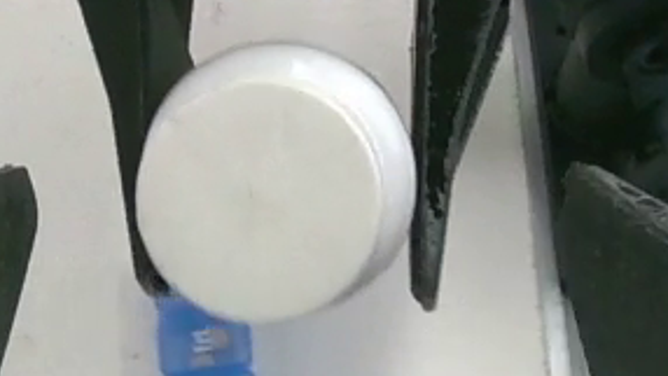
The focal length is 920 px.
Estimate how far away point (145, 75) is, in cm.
17.8
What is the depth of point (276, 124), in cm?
14.2
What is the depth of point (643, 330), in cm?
11.3
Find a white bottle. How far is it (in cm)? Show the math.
Position in the image: (276, 183)
Endpoints: (275, 45), (275, 318)
Size in pixels = 318 − 45 = 273 px
Actual size ≈ 4.3 cm
Depth = focal length × actual size / size in pixels = 920 × 4.3 / 273 = 14.5 cm
